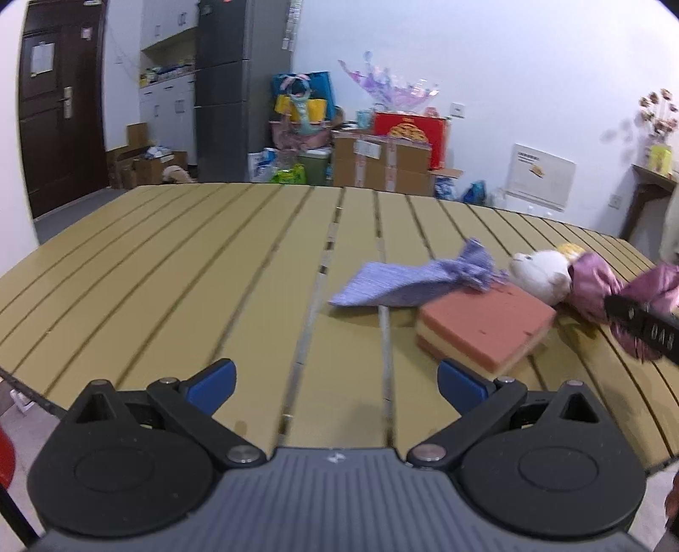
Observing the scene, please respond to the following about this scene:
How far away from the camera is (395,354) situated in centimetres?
22.2

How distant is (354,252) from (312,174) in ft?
5.954

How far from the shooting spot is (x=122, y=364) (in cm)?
18.9

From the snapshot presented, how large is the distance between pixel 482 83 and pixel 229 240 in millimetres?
1985

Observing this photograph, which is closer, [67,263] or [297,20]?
[67,263]

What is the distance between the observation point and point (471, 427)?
0.069 m

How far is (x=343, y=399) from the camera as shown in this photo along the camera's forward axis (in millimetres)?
186

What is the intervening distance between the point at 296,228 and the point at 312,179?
174.7 cm

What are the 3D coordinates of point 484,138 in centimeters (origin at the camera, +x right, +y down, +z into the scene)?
(93.8, -92.8, 171.9)

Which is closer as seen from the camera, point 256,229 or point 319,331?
point 319,331

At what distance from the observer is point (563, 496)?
3.7cm

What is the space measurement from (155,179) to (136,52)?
1649mm

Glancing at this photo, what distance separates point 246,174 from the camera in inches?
78.68

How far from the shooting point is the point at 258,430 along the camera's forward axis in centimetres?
16.2

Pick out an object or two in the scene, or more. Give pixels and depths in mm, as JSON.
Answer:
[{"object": "sponge", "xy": [484, 327], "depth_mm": 197}]

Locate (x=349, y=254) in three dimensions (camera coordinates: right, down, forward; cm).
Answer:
(1.3, -3.2, 35.5)

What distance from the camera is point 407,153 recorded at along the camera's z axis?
4.684 ft

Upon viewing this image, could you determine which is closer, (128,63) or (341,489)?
(341,489)
